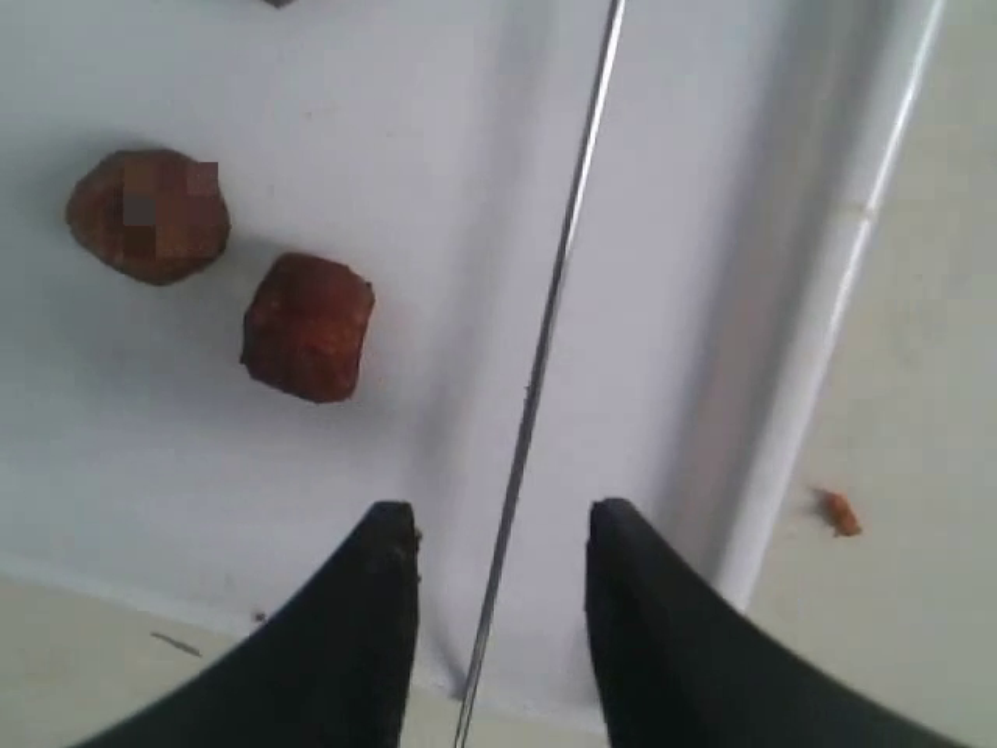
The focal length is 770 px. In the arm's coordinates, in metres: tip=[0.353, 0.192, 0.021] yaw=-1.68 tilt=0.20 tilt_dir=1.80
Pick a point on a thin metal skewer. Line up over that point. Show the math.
Thin metal skewer: pixel (611, 38)
Going straight down, the gripper lands at: (535, 443)
Error right in the image ≈ 0.008 m
Error up in the image ≈ 0.074 m
Image right, in the arm's axes = (cos(yaw), sin(yaw)) = (cos(-1.68), sin(-1.68)) = (-0.109, -0.994)
Image up, in the arm's axes = (-sin(yaw), cos(yaw)) = (0.994, -0.109)
Move = error right × image right + error up × image up = 0.008 × (-0.109, -0.994) + 0.074 × (0.994, -0.109) = (0.073, -0.016) m
New position = tip + move = (0.353, 0.192) + (0.073, -0.016) = (0.426, 0.176) m
Distance to move = √(0.073² + (-0.016)²) = 0.075 m
Lined up before the move (within 0.02 m)? 0.075 ≥ 0.02, so no
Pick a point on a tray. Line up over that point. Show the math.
Tray: pixel (393, 139)
Going straight down, the gripper lands at: (535, 443)
Error right in the image ≈ -0.028 m
Error up in the image ≈ 0.056 m
Image right, in the arm's axes = (cos(yaw), sin(yaw)) = (cos(-1.68), sin(-1.68)) = (-0.109, -0.994)
Image up, in the arm's axes = (-sin(yaw), cos(yaw)) = (0.994, -0.109)
Move = error right × image right + error up × image up = -0.028 × (-0.109, -0.994) + 0.056 × (0.994, -0.109) = (0.059, 0.022) m
New position = tip + move = (0.353, 0.192) + (0.059, 0.022) = (0.412, 0.214) m
Distance to move = √(0.059² + 0.022²) = 0.063 m
Lined up before the move (within 0.02 m)? 0.063 ≥ 0.02, so no
